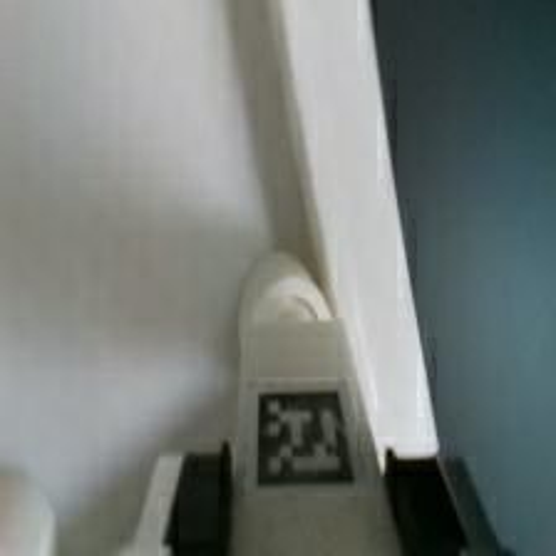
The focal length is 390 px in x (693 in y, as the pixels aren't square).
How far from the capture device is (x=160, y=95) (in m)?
0.145

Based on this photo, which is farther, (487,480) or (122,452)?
(487,480)

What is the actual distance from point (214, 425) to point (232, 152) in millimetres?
63

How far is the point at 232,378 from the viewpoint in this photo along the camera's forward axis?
0.162m

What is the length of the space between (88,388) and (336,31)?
0.390 ft

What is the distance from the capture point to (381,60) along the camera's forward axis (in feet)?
0.521

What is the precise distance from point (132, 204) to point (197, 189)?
0.024 metres

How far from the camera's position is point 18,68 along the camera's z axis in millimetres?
136

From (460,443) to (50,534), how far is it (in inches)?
7.03

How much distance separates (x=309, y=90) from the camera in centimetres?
12.8

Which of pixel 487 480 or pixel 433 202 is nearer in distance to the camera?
pixel 433 202

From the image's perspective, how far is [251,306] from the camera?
143 millimetres

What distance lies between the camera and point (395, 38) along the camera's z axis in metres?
0.159

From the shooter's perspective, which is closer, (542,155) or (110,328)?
(110,328)

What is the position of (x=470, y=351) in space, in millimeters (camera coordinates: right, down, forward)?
(87, 20, 181)

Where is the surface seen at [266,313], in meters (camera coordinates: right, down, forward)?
(-0.005, 0.008, 0.138)

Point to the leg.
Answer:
(304, 423)

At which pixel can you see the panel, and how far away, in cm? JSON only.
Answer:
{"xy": [125, 224], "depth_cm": 14.8}

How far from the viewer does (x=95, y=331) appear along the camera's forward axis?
0.151 meters
